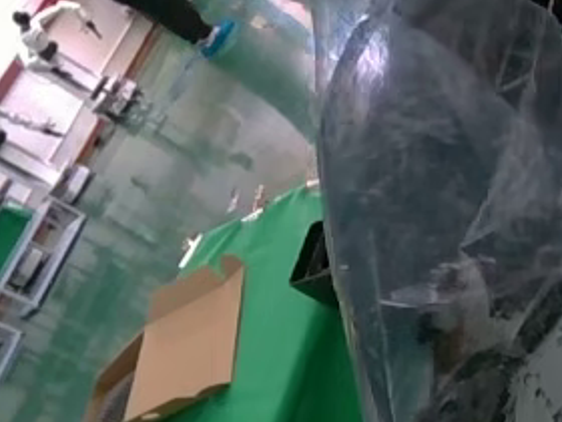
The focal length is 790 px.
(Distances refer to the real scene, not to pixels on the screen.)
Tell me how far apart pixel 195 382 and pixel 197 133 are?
428.3 centimetres

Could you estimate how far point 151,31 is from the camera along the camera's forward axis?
26.178 ft

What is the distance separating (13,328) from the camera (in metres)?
6.53

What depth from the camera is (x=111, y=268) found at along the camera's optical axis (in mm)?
5434

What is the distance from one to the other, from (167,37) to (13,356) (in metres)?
3.42

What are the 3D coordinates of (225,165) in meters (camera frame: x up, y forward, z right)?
(0.252, 4.422, -0.295)

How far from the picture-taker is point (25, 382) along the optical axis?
5.79m

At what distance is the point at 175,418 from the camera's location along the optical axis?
116.1cm

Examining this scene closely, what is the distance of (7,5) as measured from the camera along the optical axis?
7.71 meters

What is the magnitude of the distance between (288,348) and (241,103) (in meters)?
3.90

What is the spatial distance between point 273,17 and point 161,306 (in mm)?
4136

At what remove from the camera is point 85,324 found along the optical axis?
5.25 metres

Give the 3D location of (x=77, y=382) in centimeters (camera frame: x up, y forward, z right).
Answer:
(-99.4, 475.1, -117.0)

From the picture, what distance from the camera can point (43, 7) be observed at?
7.86 metres

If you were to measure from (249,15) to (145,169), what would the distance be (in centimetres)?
139.1

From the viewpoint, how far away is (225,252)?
53.10 inches

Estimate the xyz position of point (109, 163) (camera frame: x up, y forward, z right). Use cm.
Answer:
(43.2, 732.5, -153.4)
